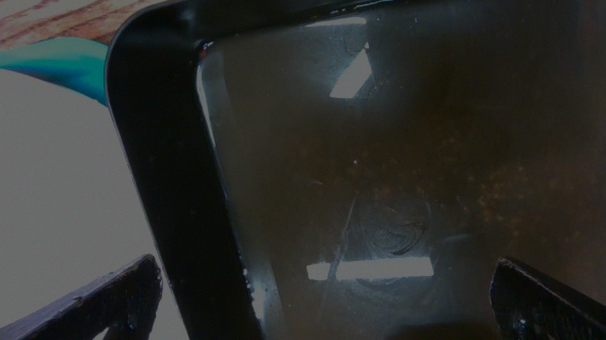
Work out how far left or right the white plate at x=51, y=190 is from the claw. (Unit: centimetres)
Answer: Just about 14.2 centimetres to the left.
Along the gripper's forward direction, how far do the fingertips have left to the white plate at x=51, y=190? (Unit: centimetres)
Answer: Roughly 7.9 centimetres.
